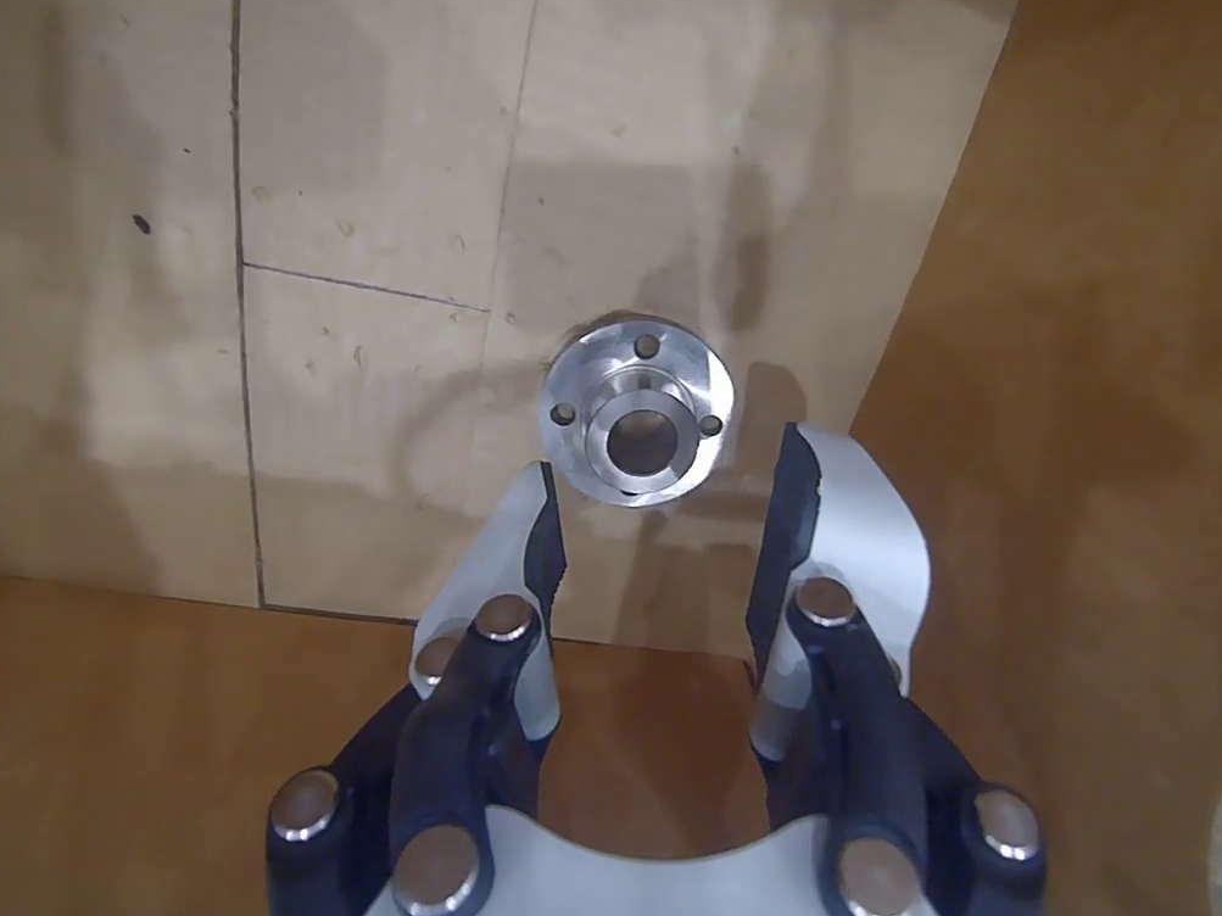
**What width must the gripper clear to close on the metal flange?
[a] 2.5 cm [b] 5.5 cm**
[b] 5.5 cm

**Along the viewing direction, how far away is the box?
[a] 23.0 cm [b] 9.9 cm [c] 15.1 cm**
[b] 9.9 cm

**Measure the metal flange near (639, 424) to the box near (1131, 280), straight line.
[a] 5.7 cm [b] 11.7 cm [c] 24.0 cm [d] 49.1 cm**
[b] 11.7 cm

